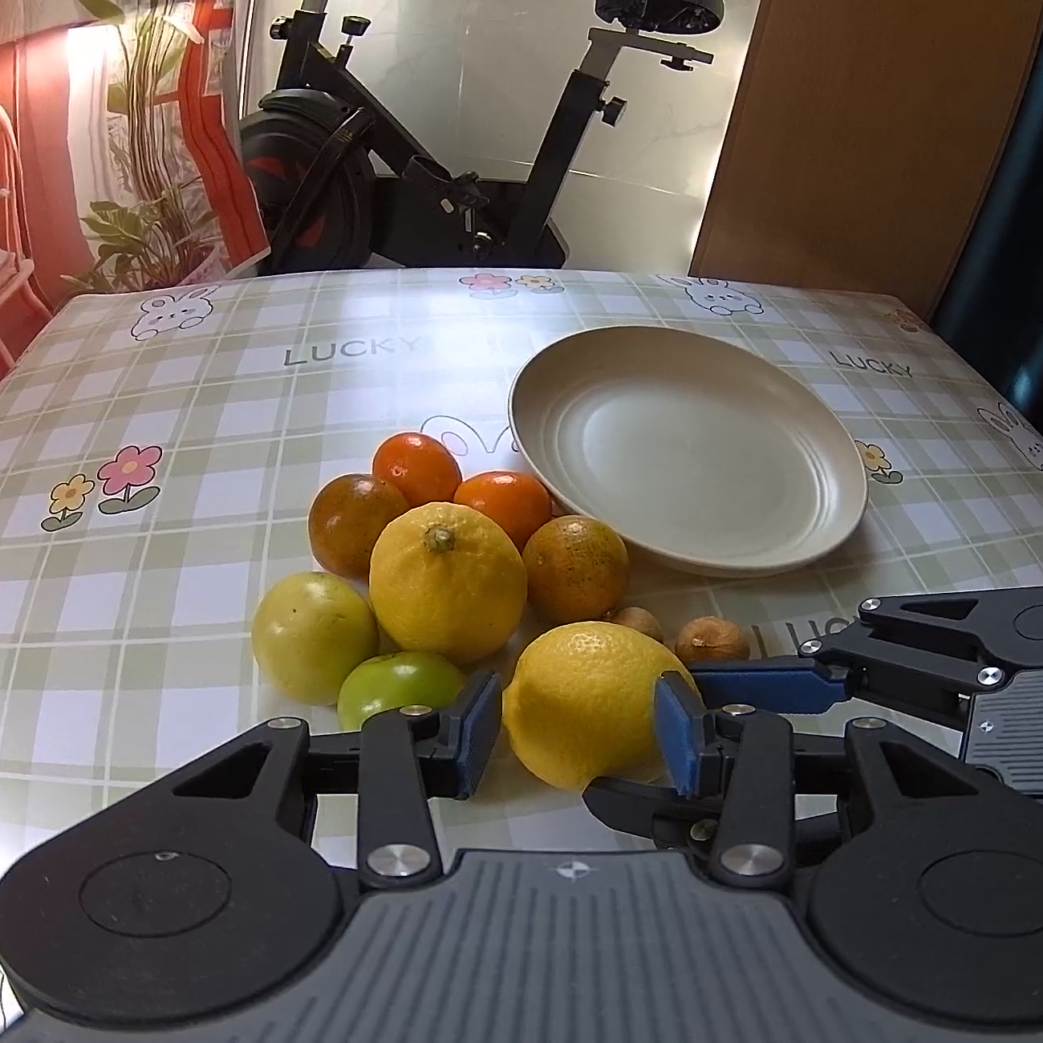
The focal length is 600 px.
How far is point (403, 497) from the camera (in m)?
0.231
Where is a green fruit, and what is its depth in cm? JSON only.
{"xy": [312, 628], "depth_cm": 17.6}
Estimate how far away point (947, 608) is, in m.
0.163
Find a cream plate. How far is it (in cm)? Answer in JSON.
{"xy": [713, 461], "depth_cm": 31.6}
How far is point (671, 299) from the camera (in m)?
0.456
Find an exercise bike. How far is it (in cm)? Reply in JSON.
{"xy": [330, 212], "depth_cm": 98.1}
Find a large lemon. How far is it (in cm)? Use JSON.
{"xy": [446, 577], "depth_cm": 17.6}
